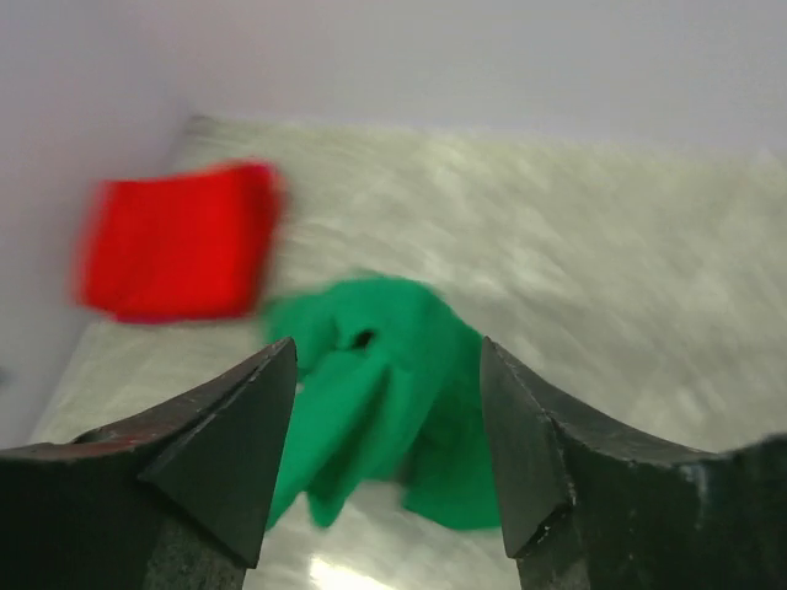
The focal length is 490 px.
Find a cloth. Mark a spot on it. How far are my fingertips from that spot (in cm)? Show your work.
Where the fingertips would meet: at (386, 353), depth ≈ 14.9 cm
Cloth: at (176, 248), depth ≈ 62.0 cm
Forward = object depth - fingertip depth = 62.0 - 14.9 = 47.1 cm
Right of the fingertips ≈ -28.7 cm
Down from the fingertips ≈ -7.5 cm
Distance = √(forward² + right² + down²) = √(47.1² + (-28.7)² + (-7.5)²) = 55.7 cm
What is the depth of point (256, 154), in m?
0.733
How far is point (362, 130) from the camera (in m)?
0.684
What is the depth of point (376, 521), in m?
0.469
